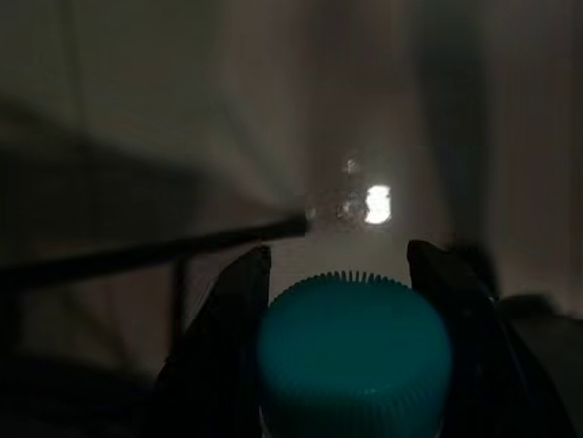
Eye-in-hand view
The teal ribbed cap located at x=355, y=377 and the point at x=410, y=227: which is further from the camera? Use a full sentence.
Comparing how far the teal ribbed cap located at x=355, y=377 and the point at x=410, y=227 are from the camera, the farther is the point at x=410, y=227.
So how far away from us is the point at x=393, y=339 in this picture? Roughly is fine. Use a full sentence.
The distance between the lens and the point at x=393, y=339 is 72mm.
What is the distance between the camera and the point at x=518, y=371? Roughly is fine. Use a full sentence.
The distance from the camera to the point at x=518, y=371 comes out to 69mm.
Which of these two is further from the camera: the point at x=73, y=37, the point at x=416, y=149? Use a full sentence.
Between the point at x=73, y=37 and the point at x=416, y=149, the more distant from the lens is the point at x=73, y=37.
